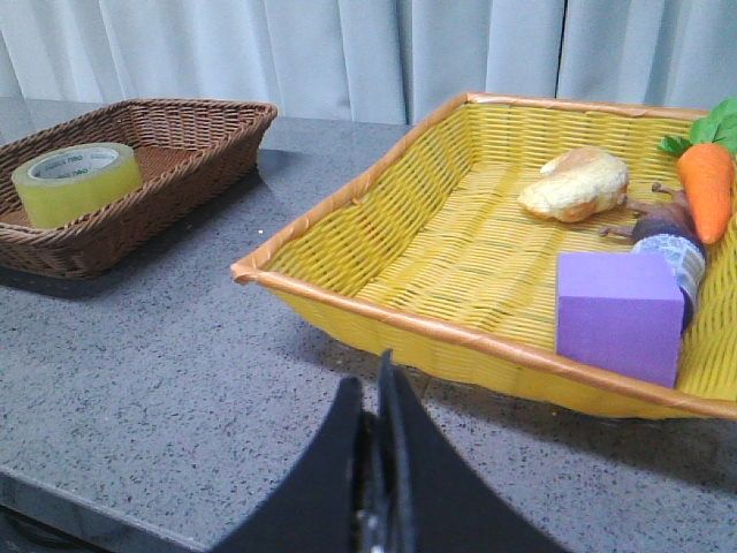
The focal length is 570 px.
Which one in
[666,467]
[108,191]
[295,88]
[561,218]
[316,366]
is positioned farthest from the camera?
[295,88]

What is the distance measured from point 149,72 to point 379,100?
1.345 ft

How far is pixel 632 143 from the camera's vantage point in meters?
0.556

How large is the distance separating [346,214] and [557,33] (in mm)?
402

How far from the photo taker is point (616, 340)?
0.974ft

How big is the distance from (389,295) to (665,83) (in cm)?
48.0

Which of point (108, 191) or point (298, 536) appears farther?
point (108, 191)

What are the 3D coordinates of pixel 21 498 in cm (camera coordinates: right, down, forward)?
(-19.4, 13.2, 32.2)

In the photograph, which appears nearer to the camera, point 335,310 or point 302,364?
point 335,310

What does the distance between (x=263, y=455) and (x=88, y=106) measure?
2.793 ft

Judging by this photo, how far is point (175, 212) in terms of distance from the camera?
0.550m

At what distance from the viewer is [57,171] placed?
1.802ft

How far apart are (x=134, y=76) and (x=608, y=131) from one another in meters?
0.760

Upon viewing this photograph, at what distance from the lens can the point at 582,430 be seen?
1.040ft

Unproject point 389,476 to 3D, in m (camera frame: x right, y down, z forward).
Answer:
(0.004, 0.033, 0.088)

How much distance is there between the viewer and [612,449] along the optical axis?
305 millimetres

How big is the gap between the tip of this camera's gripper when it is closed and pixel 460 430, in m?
0.222

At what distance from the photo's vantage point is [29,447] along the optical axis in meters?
0.333

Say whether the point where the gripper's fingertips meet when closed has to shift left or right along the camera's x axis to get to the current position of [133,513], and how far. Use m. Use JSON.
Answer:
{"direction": "left", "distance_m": 0.121}

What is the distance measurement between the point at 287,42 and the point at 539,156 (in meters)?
0.411

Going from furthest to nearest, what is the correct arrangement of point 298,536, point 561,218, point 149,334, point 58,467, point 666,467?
point 561,218 > point 149,334 > point 58,467 > point 666,467 > point 298,536

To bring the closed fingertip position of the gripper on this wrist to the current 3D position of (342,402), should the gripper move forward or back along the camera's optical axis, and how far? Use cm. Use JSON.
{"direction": "back", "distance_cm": 1.7}

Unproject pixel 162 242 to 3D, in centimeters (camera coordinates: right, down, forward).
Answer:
(-19.1, -1.9, 53.8)

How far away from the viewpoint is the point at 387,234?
47.6 centimetres

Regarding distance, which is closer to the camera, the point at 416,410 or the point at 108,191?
the point at 416,410

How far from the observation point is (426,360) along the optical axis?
329mm

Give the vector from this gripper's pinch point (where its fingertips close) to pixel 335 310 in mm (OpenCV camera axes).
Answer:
(-20, -5, 211)
